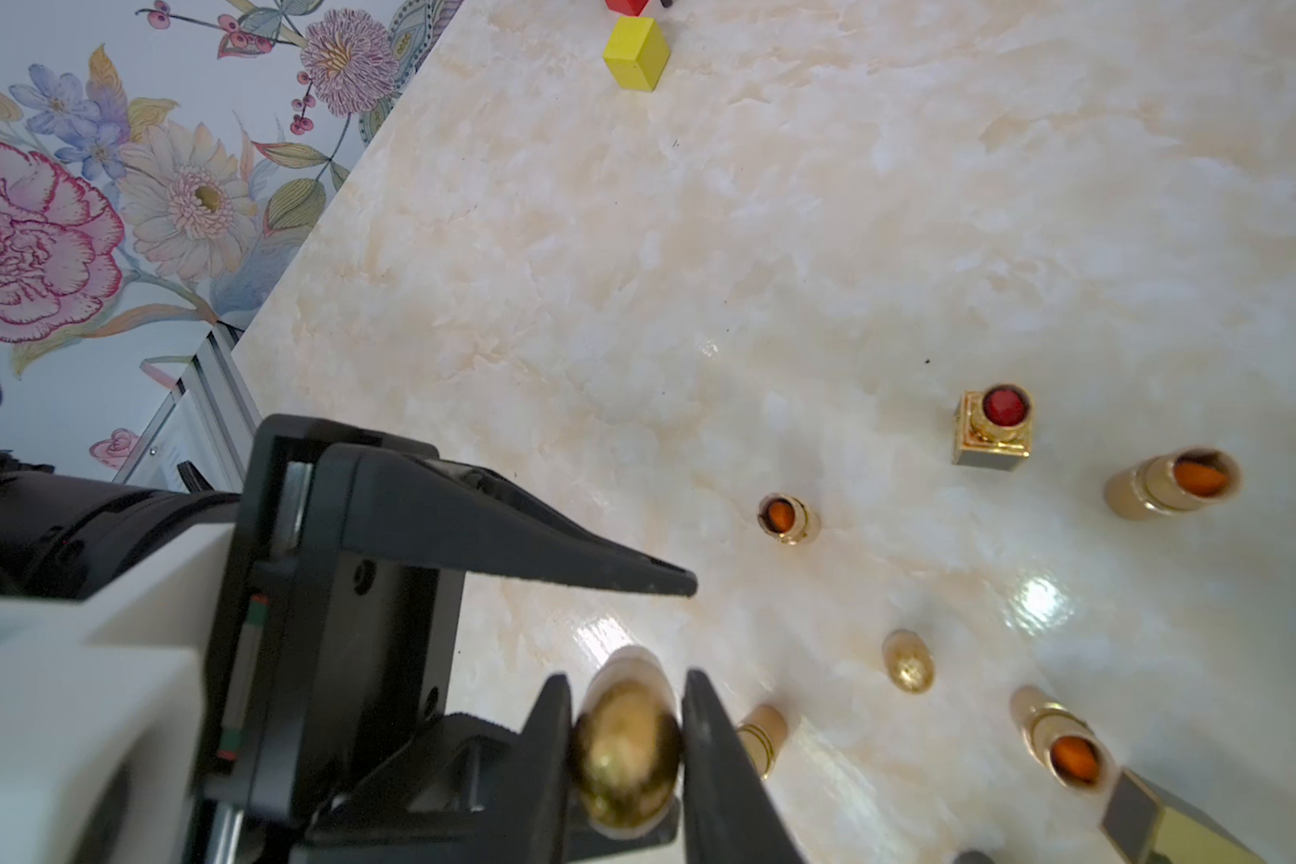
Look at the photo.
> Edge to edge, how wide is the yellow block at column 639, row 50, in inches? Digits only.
1.5
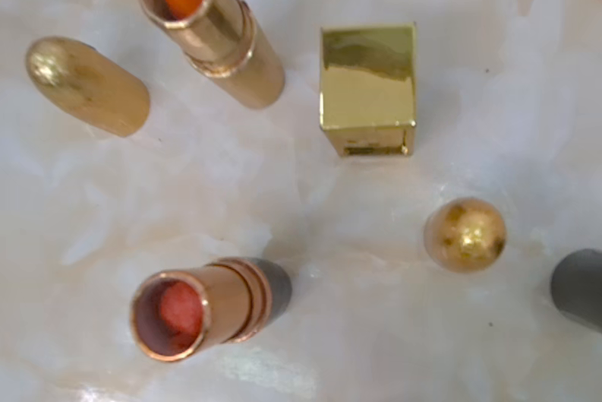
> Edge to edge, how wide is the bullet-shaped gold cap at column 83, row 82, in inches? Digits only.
0.7
